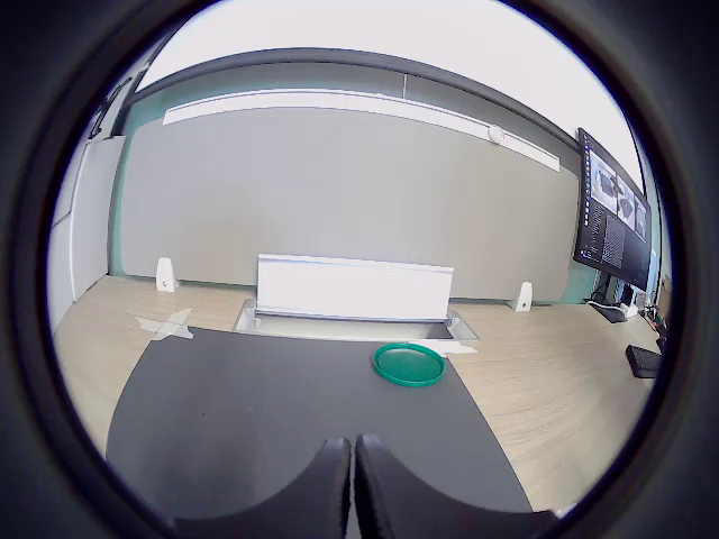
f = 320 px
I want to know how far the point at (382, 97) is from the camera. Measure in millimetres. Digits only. 413
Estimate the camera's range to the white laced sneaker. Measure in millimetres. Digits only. white laced sneaker not found
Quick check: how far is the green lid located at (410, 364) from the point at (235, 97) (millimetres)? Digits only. 481
